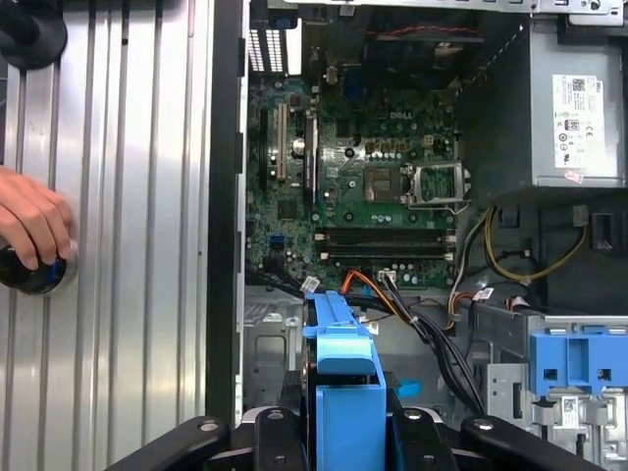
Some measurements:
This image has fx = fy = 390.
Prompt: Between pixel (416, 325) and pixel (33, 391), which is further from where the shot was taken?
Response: pixel (33, 391)

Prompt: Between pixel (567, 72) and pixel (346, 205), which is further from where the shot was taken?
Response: pixel (346, 205)

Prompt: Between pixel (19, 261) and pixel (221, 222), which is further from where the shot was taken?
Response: pixel (19, 261)

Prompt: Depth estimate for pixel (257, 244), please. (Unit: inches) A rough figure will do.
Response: 17

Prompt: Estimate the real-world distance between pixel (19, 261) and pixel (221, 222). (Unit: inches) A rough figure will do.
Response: 10

